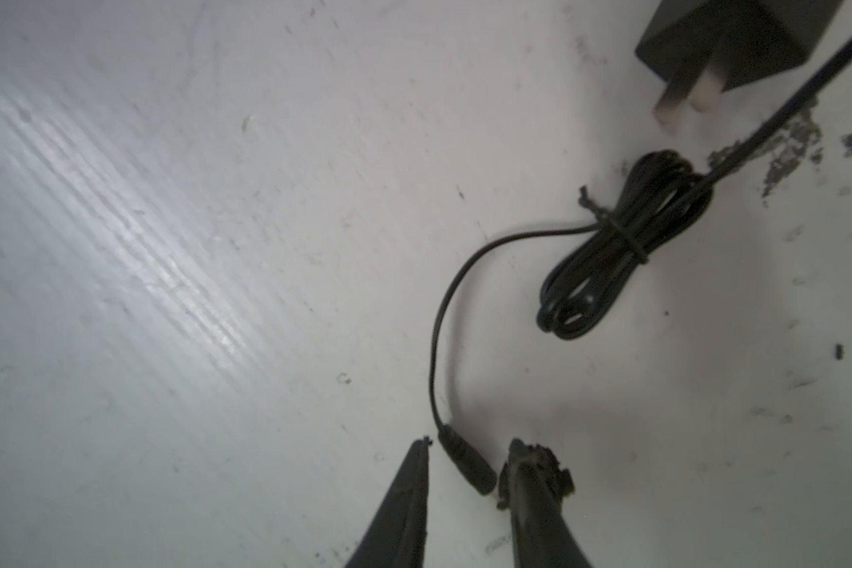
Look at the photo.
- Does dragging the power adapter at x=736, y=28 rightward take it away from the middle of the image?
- yes
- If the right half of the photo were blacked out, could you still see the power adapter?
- no
